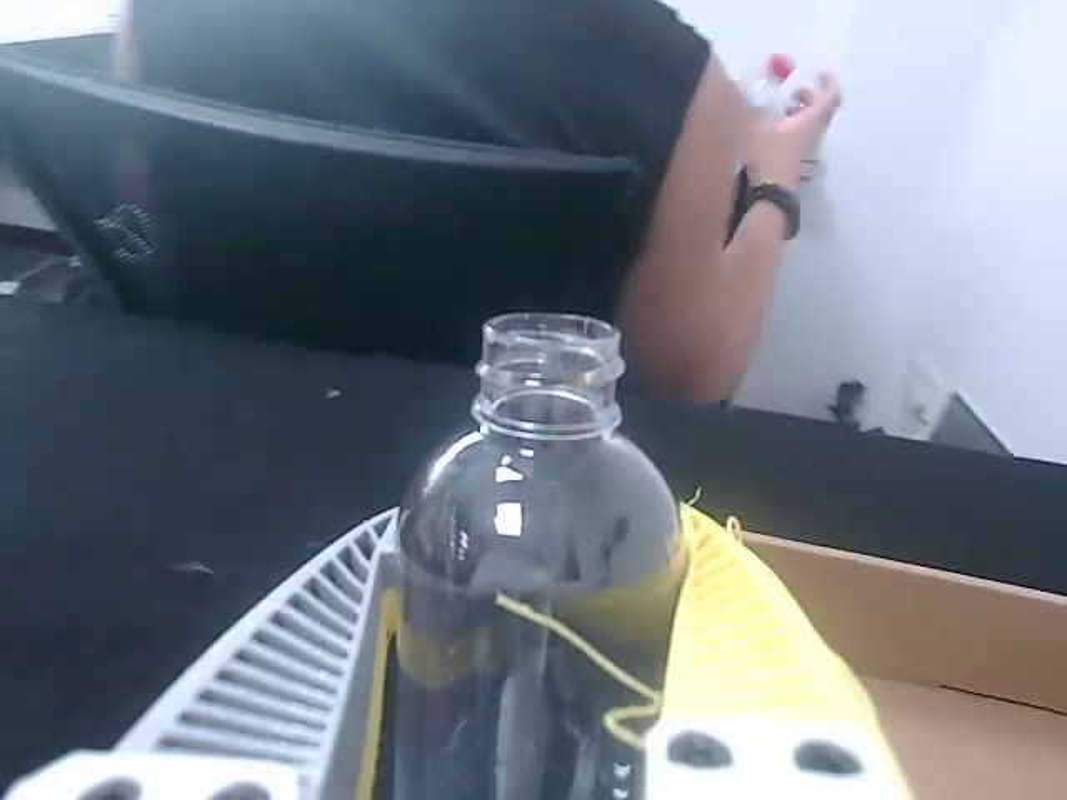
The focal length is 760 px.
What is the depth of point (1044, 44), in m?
1.012
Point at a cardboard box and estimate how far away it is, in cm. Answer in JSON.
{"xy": [957, 657], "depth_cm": 28.7}
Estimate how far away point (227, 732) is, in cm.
8.0
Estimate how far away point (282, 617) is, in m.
0.098
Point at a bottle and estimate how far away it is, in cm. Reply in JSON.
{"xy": [542, 509], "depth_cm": 10.1}
